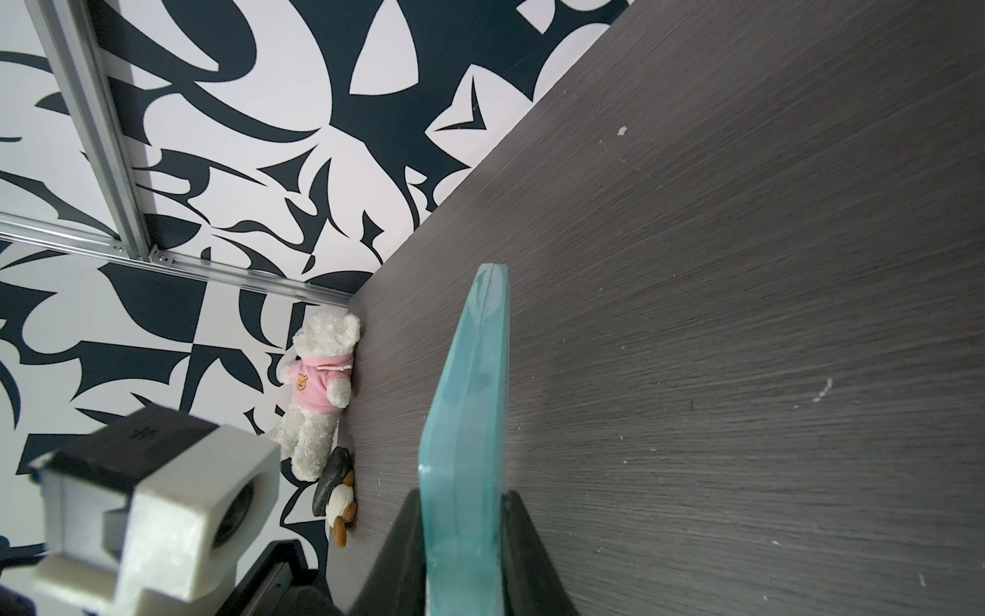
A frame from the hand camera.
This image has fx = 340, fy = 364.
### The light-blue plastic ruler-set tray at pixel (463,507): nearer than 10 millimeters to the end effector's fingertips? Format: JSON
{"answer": false}

